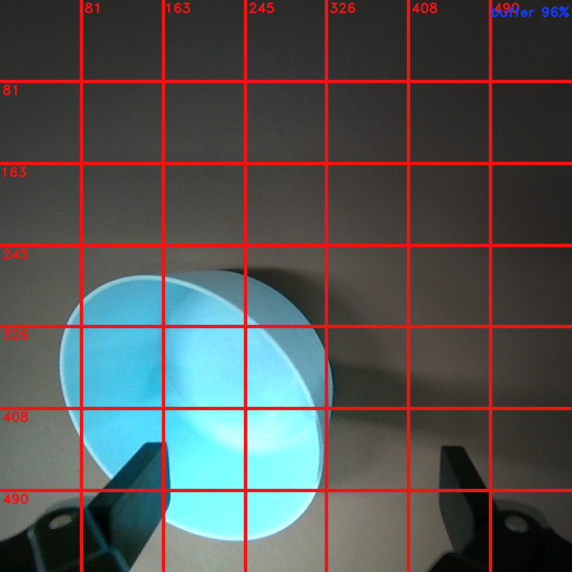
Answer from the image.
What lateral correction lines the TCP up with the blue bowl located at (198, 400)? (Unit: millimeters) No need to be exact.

60 to the left

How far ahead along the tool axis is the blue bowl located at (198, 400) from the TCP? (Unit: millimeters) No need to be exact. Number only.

70

